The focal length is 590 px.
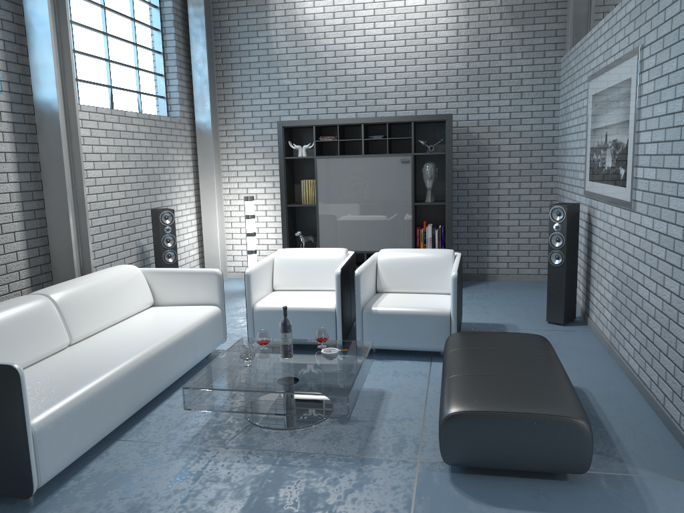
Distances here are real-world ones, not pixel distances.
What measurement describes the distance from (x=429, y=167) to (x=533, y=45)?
5.87 feet

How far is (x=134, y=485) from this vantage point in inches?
108

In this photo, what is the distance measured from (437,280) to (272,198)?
3196mm

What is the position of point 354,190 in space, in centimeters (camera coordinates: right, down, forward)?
(14, -74, 660)

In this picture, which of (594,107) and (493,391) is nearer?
(493,391)

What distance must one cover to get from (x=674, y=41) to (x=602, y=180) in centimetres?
159

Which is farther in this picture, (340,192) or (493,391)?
(340,192)

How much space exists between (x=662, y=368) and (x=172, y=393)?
295 centimetres

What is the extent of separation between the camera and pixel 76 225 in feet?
15.4

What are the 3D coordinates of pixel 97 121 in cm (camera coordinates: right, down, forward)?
(-220, -121, 533)

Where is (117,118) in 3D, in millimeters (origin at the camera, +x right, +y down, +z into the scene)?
(-2139, -1317, 5655)

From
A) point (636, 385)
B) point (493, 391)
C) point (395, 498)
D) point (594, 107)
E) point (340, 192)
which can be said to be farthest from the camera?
point (340, 192)

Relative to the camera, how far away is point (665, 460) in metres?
2.84

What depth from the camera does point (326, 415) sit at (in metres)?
3.03

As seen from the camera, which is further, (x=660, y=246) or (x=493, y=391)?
(x=660, y=246)

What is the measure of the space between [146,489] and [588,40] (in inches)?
192

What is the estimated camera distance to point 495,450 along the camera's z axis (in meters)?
2.68

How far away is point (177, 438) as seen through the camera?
3215mm

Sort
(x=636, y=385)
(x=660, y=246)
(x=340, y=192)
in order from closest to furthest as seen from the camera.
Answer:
(x=660, y=246) → (x=636, y=385) → (x=340, y=192)

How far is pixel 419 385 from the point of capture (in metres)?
3.88

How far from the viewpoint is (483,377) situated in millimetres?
3029

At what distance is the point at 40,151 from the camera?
4.44 m

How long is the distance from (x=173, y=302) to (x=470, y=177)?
3822 mm
